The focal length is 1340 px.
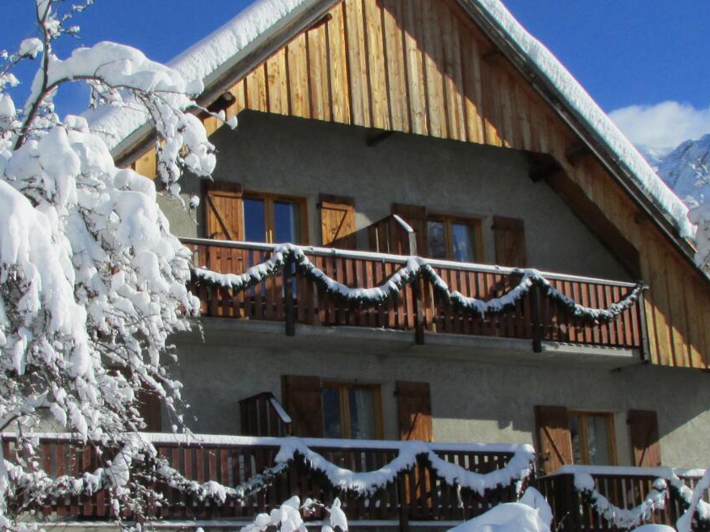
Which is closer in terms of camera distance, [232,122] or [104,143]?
[104,143]

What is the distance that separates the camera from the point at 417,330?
17639 mm

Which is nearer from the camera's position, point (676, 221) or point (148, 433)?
point (148, 433)

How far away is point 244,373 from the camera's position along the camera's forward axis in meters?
17.3

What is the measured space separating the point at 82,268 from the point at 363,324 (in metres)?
6.33

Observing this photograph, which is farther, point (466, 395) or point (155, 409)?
point (466, 395)

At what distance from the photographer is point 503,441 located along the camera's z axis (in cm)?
1925

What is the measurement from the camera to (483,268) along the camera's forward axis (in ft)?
61.1

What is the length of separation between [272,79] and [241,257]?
8.45ft

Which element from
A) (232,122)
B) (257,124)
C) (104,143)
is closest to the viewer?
(104,143)

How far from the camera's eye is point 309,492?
51.9 ft

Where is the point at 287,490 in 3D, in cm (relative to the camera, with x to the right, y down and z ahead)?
(-79, 262, 1557)

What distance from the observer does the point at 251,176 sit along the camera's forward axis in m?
18.5

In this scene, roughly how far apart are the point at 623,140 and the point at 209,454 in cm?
863

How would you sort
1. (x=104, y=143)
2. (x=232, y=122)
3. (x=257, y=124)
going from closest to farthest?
1. (x=104, y=143)
2. (x=232, y=122)
3. (x=257, y=124)

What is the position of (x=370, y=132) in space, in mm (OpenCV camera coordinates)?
(224, -1948, 19509)

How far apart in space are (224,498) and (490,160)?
8.42 meters

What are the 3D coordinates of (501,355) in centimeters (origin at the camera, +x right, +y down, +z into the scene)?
(207, 128, 1899)

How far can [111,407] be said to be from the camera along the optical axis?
1372cm

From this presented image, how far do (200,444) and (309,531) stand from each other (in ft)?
7.14

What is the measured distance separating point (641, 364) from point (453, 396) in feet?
10.5

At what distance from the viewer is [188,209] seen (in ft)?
49.8

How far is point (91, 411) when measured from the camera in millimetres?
12290
